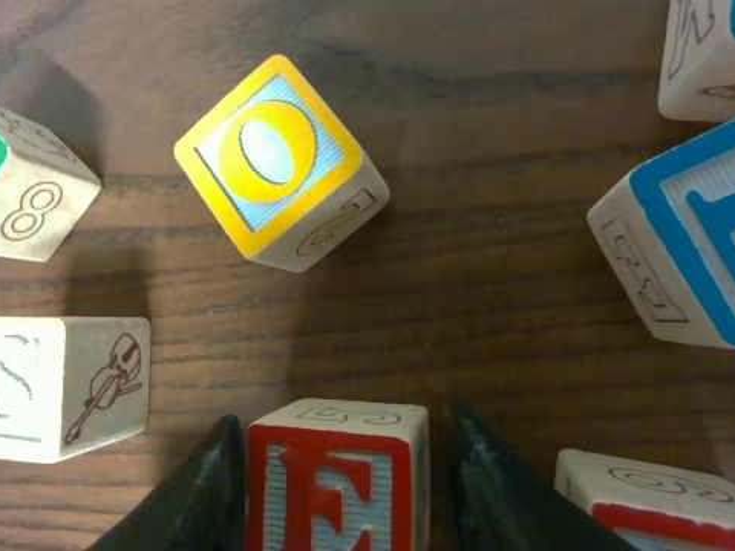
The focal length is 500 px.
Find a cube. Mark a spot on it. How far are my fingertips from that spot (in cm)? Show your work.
Where the fingertips would meet: at (329, 455), depth ≈ 9.5 cm
Cube: at (51, 372), depth ≈ 10.2 cm
Forward = object depth − fingertip depth = 10.2 − 9.5 = 0.7 cm
Right of the fingertips ≈ -5.8 cm
Down from the fingertips ≈ -1.4 cm
Distance = √(forward² + right² + down²) = √(0.7² + (-5.8)² + (-1.4)²) = 6.0 cm
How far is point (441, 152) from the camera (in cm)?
11.5
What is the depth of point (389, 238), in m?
0.116
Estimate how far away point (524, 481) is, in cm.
6.5
